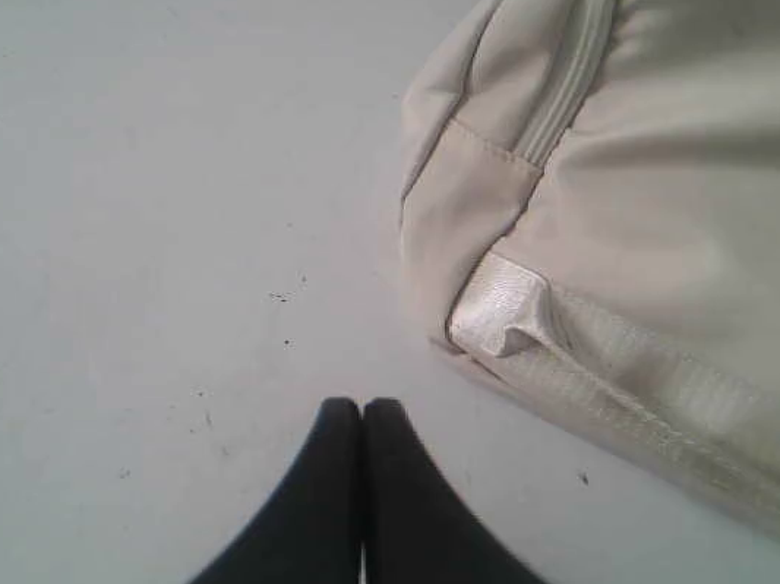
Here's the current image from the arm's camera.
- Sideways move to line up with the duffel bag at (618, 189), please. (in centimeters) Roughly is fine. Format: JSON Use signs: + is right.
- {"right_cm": 9}
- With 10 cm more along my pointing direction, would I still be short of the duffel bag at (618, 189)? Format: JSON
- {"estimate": true}
